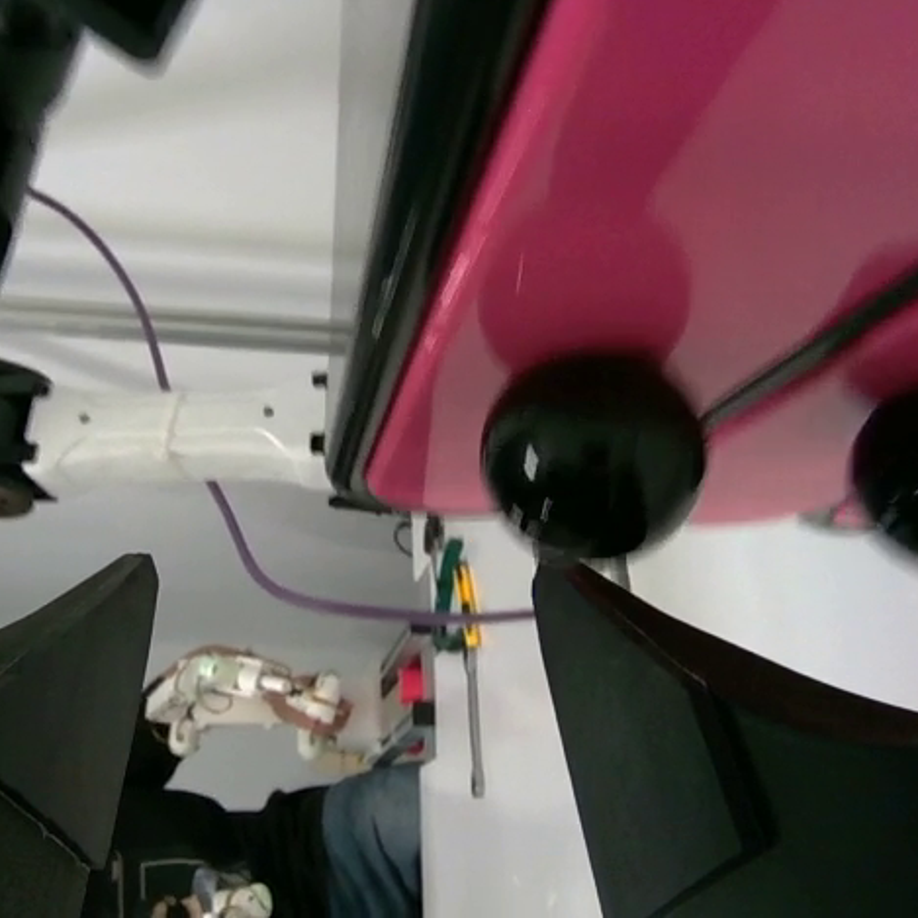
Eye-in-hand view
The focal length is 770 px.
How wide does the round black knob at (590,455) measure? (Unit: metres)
Around 0.029m across.
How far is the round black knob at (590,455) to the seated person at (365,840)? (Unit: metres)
1.080m
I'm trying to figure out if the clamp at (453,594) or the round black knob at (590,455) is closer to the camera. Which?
It looks like the round black knob is nearer.
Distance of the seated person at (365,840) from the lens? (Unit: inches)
Estimated at 41.0in.
